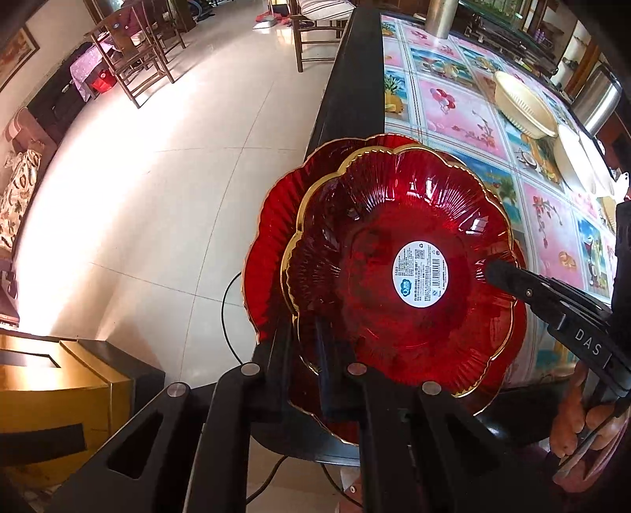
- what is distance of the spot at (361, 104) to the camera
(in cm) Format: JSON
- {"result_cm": 23.7}
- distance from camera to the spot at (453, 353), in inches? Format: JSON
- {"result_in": 5.0}
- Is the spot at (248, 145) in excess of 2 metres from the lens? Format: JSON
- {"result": false}
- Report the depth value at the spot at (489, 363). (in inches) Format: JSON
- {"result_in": 4.3}
